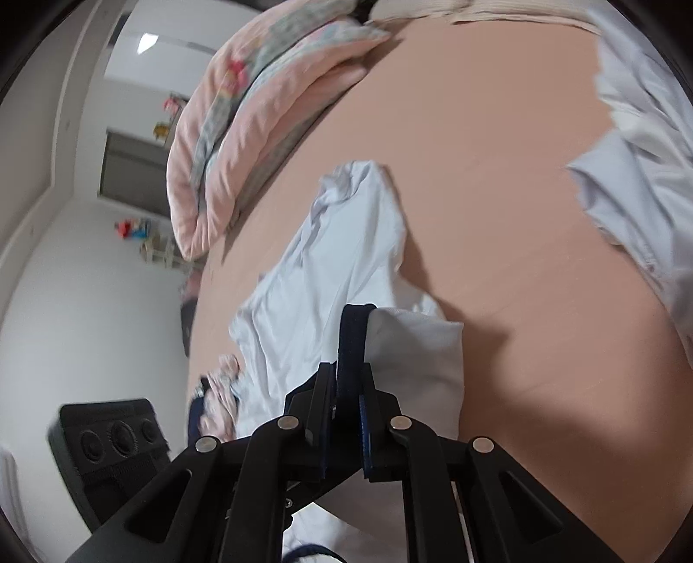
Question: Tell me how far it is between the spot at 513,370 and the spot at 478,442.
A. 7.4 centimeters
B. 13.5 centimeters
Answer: A

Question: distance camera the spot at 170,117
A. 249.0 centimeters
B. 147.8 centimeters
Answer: B

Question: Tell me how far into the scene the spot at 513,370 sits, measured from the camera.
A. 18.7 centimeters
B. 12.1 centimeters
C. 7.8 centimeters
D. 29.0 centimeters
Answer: B

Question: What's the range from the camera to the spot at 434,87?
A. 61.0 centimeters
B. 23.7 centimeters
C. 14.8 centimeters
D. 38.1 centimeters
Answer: B

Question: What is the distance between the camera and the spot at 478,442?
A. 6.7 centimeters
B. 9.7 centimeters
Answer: A

